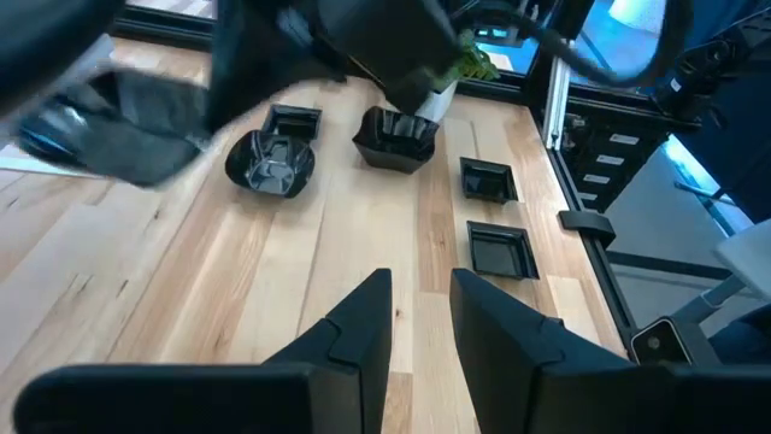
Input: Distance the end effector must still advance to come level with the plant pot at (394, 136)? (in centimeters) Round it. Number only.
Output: 37
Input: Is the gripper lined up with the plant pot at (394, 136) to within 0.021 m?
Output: yes
